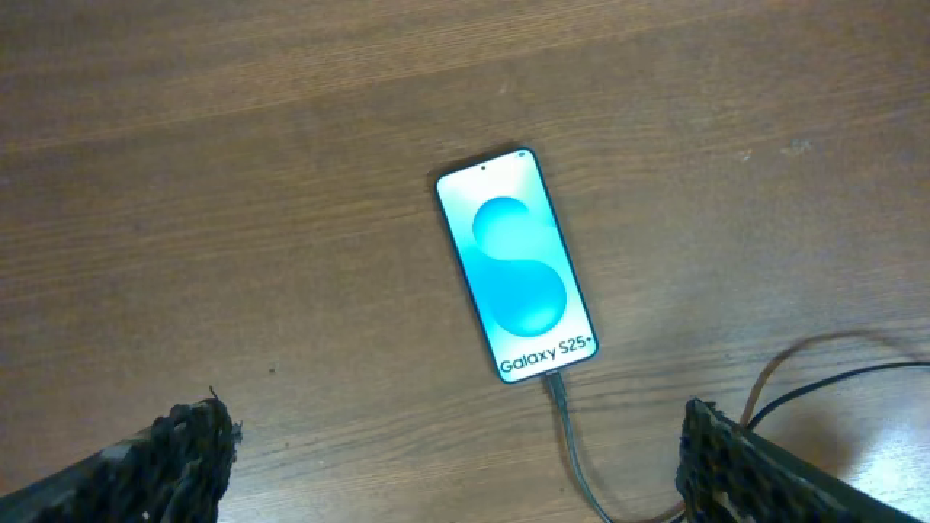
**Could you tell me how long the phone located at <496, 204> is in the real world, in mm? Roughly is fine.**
The longest visible dimension of the phone located at <496, 204> is 158 mm.

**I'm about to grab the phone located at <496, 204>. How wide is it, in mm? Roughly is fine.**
The real-world width of the phone located at <496, 204> is close to 75 mm.

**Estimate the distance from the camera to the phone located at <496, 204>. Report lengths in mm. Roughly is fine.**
Along the camera's viewing axis, the phone located at <496, 204> is 337 mm out.

